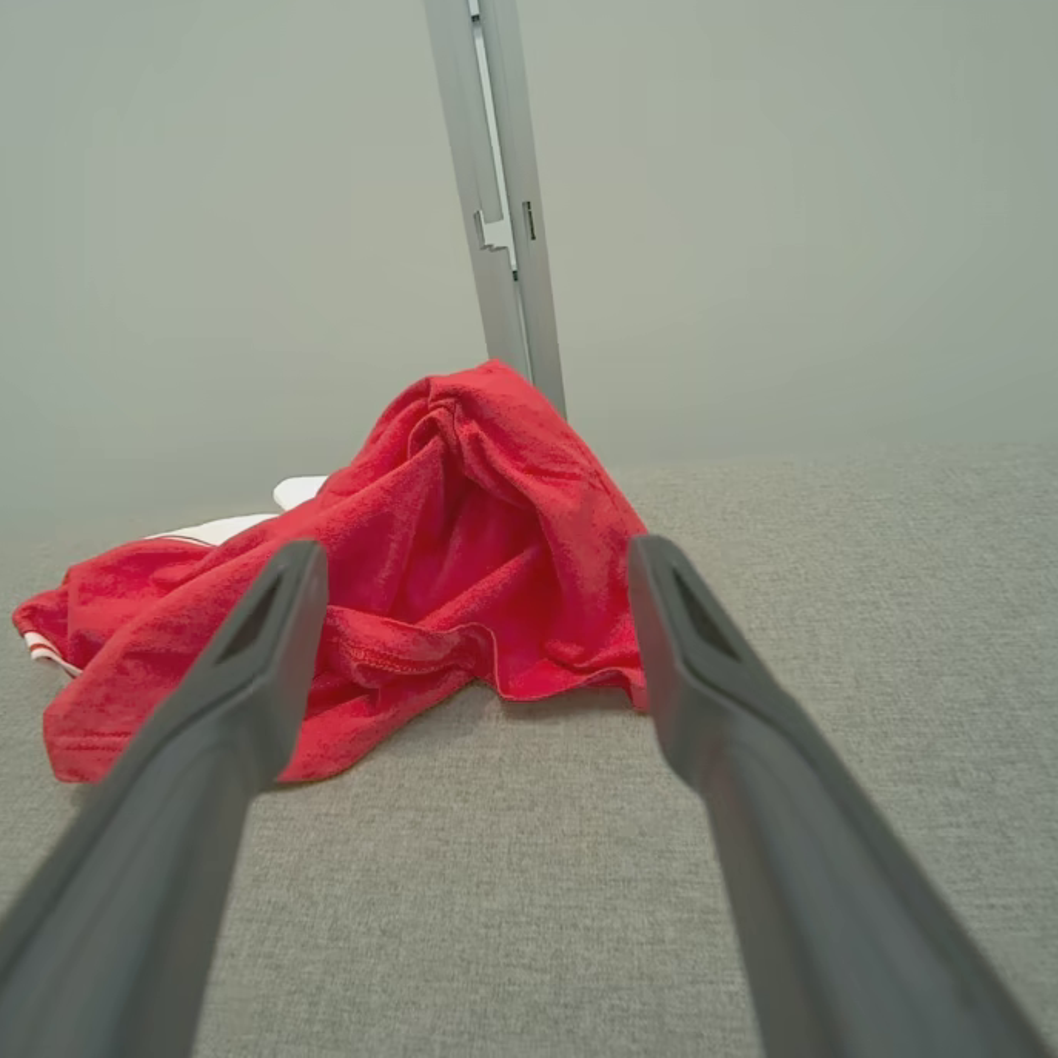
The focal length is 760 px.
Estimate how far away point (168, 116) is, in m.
0.725
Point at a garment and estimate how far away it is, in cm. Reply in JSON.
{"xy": [419, 596], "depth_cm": 29.2}
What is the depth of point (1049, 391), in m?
0.686
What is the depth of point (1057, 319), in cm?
65.8
